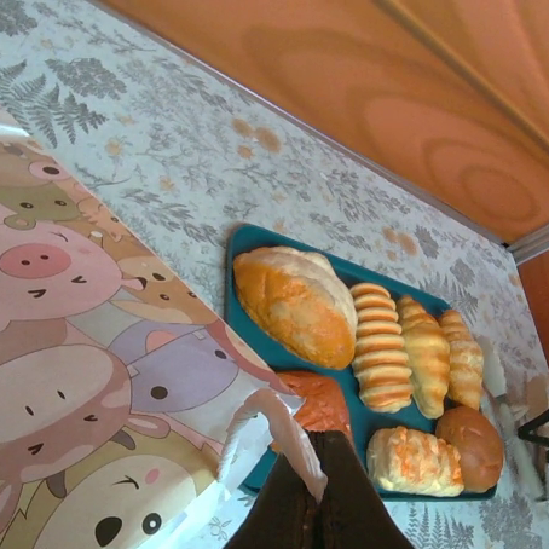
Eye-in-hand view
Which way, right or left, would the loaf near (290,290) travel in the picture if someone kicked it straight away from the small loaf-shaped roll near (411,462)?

left

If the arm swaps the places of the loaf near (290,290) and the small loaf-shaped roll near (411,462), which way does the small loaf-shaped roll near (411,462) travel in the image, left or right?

left

